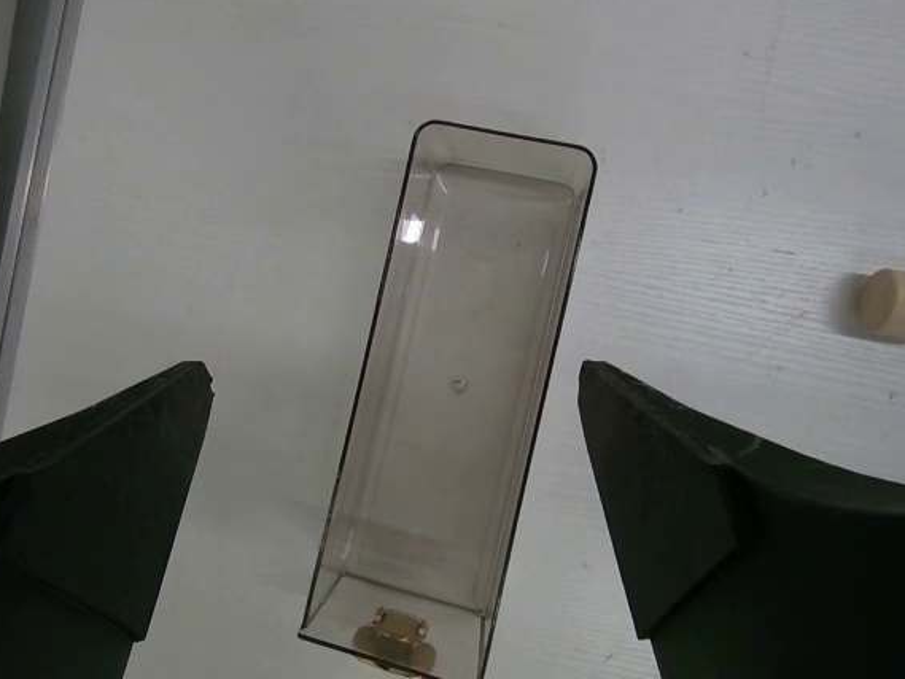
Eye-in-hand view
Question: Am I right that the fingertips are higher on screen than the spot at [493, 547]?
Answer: Yes

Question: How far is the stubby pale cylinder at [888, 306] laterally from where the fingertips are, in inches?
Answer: Right by 8.3 inches

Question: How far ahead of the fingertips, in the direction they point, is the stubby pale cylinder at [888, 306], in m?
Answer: 0.086 metres

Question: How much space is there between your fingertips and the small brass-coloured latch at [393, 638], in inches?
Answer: 7.2 inches

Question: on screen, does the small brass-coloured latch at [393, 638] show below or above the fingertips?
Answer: Below

